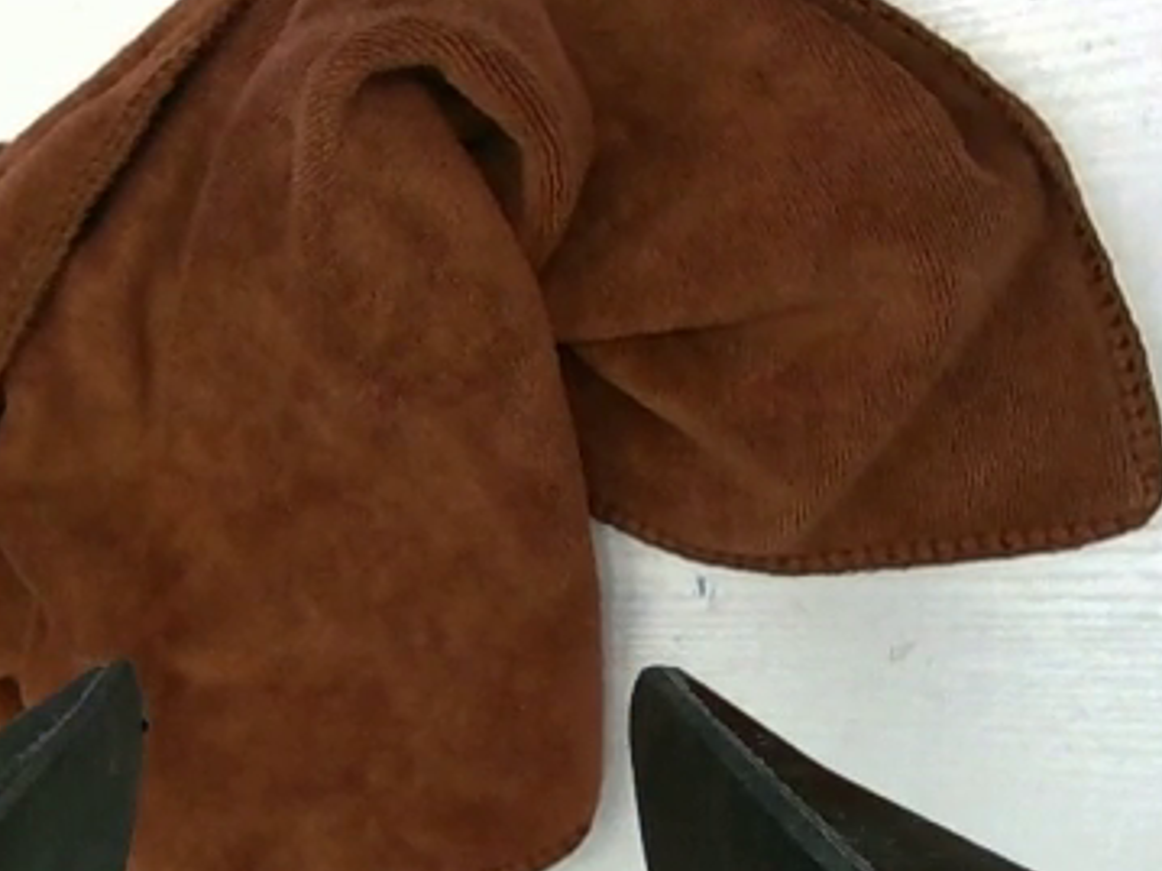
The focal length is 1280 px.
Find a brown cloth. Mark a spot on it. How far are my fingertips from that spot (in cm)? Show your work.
Where the fingertips would meet: at (383, 698), depth ≈ 14.9 cm
Brown cloth: at (516, 202), depth ≈ 23.8 cm
Forward = object depth − fingertip depth = 23.8 − 14.9 = 8.9 cm
Right of the fingertips ≈ 2.4 cm
Down from the fingertips ≈ -8.2 cm
Distance = √(forward² + right² + down²) = √(8.9² + 2.4² + (-8.2)²) = 12.3 cm
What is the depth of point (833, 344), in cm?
25.4
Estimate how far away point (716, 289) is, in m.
0.253
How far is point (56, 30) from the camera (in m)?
0.300
